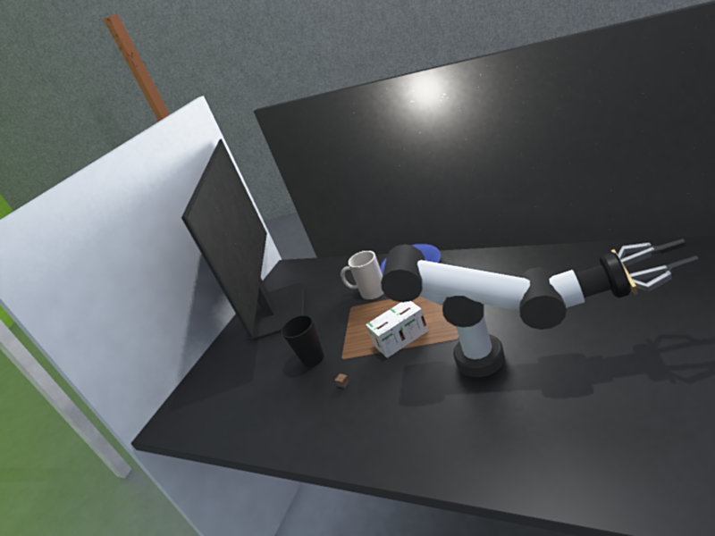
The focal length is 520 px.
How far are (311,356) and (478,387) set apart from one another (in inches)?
16.36

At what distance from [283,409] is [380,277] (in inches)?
17.62

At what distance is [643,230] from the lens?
151.4 centimetres

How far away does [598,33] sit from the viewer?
49.59 inches

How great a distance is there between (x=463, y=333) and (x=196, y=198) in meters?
0.664

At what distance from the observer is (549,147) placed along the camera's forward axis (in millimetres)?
1471

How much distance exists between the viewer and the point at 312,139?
1.750 meters

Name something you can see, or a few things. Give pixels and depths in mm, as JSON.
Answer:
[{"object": "box", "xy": [397, 328], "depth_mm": 1215}, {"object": "mug", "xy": [365, 274], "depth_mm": 1410}, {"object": "monitor", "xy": [238, 247], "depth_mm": 1371}, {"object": "cup", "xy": [304, 341], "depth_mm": 1242}]

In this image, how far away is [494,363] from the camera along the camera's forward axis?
1076 mm

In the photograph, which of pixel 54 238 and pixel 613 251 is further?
pixel 54 238

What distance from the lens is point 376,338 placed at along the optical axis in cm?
122.0

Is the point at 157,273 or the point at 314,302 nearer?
the point at 157,273

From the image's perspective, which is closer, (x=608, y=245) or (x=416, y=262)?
(x=416, y=262)

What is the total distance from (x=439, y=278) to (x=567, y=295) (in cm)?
22.9

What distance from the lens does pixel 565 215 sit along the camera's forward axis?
62.07 inches

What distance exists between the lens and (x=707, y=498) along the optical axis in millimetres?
765

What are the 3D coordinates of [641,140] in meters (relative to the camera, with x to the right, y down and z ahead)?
(0.746, -0.335, 1.369)

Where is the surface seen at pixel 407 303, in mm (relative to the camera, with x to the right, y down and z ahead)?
(120, 86, 1262)
